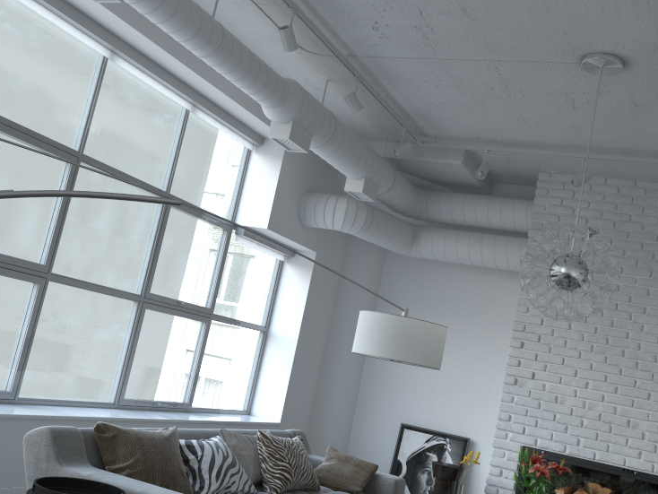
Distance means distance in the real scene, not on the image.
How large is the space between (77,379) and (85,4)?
19500 millimetres

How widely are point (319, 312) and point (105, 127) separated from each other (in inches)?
685

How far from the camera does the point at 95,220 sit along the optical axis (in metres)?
23.3

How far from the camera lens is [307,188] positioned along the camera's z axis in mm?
7073

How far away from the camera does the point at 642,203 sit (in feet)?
21.4

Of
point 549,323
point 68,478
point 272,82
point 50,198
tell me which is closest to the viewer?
point 68,478

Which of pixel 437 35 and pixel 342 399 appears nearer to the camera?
pixel 437 35

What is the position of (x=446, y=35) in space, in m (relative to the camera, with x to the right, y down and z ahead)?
(0.70, -1.26, 4.70)

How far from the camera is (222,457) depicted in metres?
4.34

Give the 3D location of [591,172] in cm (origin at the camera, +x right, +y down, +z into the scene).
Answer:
(226, -64, 673)

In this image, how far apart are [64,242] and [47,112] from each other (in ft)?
11.4

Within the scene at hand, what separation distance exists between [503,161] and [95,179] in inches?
689

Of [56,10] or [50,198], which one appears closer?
[56,10]

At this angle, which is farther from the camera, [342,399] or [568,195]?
[342,399]

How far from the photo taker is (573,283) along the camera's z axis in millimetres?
4146

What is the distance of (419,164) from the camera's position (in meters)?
7.13

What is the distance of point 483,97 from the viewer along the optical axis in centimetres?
555

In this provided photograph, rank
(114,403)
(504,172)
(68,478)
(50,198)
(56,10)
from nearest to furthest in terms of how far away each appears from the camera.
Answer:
(68,478) → (56,10) → (114,403) → (504,172) → (50,198)

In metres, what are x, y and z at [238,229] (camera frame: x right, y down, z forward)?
(-0.76, -0.14, 6.70)

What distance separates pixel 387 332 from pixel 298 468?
1584 mm

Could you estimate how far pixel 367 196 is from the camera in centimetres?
660

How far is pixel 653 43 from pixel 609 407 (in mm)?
3209

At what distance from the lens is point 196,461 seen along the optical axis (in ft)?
13.9
